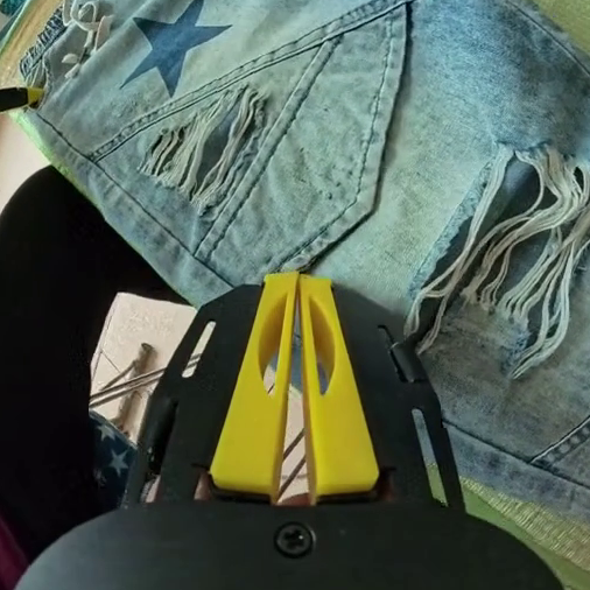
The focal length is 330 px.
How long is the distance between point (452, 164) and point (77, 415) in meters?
0.359

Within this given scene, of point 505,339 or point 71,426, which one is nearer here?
point 505,339

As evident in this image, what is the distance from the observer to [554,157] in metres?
0.117

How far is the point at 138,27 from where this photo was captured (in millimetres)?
213

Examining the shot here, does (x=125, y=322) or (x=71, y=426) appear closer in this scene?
(x=71, y=426)

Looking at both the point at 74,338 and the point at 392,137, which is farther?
the point at 74,338

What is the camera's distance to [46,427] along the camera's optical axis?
229 millimetres

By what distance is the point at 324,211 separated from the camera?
0.163m

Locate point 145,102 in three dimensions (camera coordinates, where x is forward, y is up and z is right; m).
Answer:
(0.208, 0.145, -0.114)

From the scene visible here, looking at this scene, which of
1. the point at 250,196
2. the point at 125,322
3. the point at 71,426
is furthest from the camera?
the point at 125,322

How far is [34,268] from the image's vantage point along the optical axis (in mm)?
252

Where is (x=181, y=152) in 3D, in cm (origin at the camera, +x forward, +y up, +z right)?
(19.5, 9.3, -7.4)

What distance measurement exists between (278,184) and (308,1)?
0.433 ft

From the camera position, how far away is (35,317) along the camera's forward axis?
246mm

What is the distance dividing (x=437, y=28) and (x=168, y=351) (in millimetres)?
1029

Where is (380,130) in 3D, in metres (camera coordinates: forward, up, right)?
(0.153, 0.084, 0.044)

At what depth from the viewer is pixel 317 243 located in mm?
164

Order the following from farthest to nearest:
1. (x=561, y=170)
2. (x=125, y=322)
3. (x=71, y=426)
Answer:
(x=125, y=322), (x=71, y=426), (x=561, y=170)

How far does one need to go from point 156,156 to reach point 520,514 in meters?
0.321

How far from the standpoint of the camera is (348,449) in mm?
65

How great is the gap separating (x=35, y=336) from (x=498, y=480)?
36.3cm

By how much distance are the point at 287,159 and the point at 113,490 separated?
323mm

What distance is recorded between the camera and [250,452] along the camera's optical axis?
0.210ft
